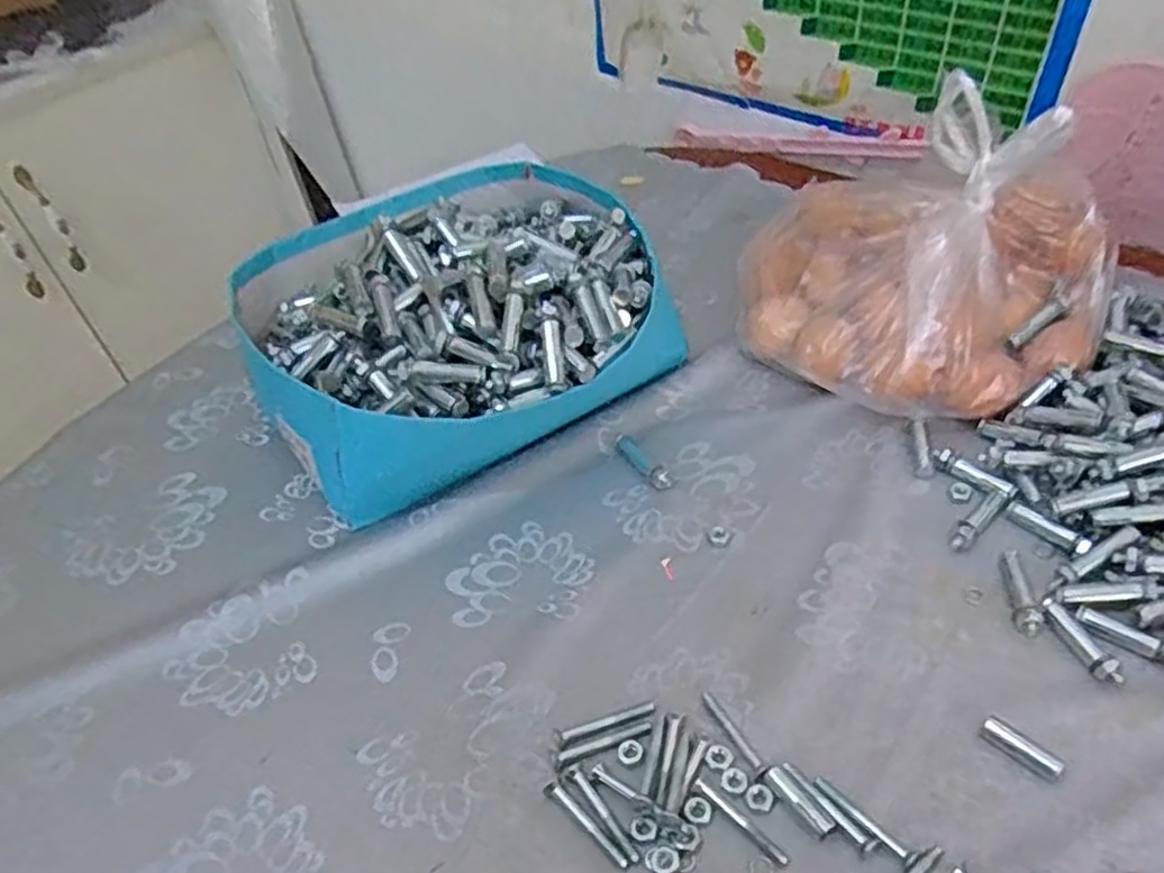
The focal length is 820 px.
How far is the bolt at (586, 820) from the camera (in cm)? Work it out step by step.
Endpoints: (547, 784), (629, 866)
Physical span ≈ 5.6 cm
Apparent span = √((629 - 547)² + (866 - 784)²) = 116 px
Distance from the camera = focal length × physical span / apparent span = 820 × 5.6 / 116 = 39.6 cm
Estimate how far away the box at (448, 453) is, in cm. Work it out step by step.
Endpoints: (261, 410), (644, 229)
Physical span ≈ 29.9 cm
Apparent span = √((644 - 261)² + (410 - 229)²) = 424 px
Distance from the camera = focal length × physical span / apparent span = 820 × 29.9 / 424 = 57.8 cm
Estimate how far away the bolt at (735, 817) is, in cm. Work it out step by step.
Endpoints: (695, 780), (788, 865)
Physical span ≈ 6.0 cm
Apparent span = √((788 - 695)² + (865 - 780)²) = 126 px
Distance from the camera = focal length × physical span / apparent span = 820 × 6.0 / 126 = 39.0 cm
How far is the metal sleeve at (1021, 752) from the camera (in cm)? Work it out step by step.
Endpoints: (982, 722), (1061, 777)
Physical span ≈ 4.7 cm
Apparent span = √((1061 - 982)² + (777 - 722)²) = 96 px
Distance from the camera = focal length × physical span / apparent span = 820 × 4.7 / 96 = 40.1 cm
